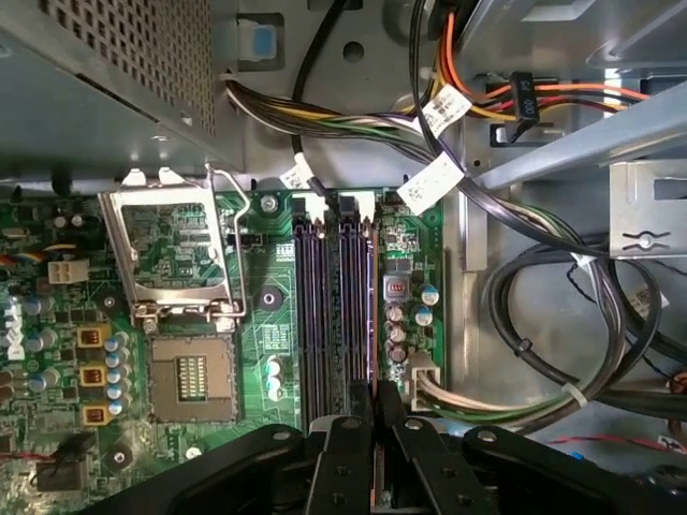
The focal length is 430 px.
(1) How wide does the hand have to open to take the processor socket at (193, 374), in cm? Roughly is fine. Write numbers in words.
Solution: Four centimetres.
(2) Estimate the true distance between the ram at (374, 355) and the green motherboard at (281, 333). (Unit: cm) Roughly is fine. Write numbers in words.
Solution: Four centimetres.
